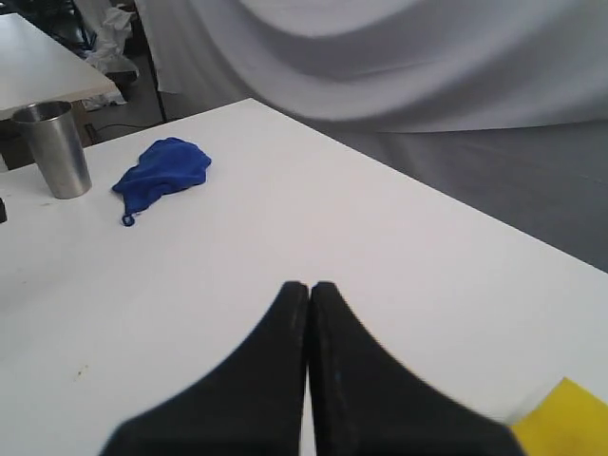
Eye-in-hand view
Moving straight along its axis, the tool tip reaches the level of the sponge at (x=561, y=424) after 189 millimeters.
From the hand's current position, the sponge at (x=561, y=424) is to the right.
To point straight at the sponge at (x=561, y=424), the robot's hand shifts in its camera picture down.
